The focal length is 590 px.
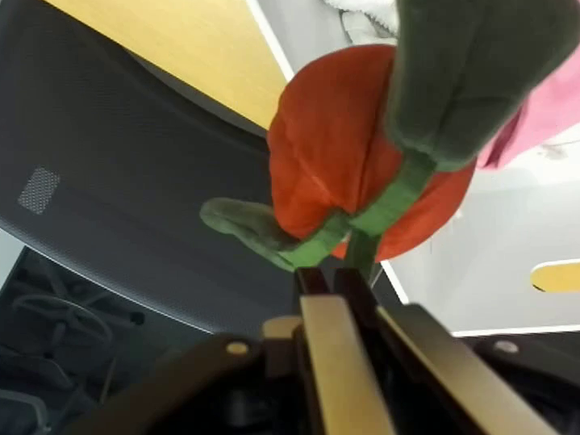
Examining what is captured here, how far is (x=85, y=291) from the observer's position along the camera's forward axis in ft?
9.093

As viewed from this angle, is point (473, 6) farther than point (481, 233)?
No

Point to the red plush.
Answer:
[342, 130]

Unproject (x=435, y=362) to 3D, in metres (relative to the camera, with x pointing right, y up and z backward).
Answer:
(0.026, -0.027, -0.112)

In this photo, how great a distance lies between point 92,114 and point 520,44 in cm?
53.8

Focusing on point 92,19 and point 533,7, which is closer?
point 533,7

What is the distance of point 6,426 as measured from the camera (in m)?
2.260

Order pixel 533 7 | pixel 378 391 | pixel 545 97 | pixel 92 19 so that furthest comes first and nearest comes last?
pixel 92 19 > pixel 545 97 > pixel 533 7 > pixel 378 391

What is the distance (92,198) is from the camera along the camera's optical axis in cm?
59.6

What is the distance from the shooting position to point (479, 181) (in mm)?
616

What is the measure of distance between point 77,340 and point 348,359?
2893mm

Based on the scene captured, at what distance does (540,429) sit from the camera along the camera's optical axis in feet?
0.308

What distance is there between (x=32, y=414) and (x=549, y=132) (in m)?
2.437

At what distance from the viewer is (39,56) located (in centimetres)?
55.7

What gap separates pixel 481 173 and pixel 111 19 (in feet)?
1.260

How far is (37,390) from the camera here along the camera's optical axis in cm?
247.7

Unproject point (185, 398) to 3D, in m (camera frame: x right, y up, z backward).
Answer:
(-0.018, -0.031, -0.099)

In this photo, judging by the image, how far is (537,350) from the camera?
12.7 cm
